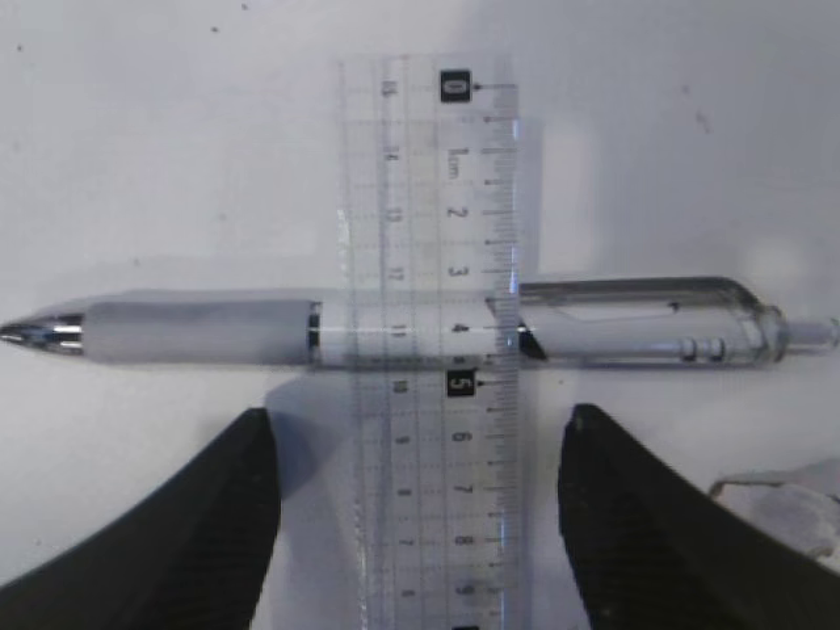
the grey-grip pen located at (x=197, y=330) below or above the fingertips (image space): above
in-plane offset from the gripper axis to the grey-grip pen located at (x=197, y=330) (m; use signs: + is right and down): (-0.038, -0.020)
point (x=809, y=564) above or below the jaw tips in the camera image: below
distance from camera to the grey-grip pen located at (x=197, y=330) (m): 0.112
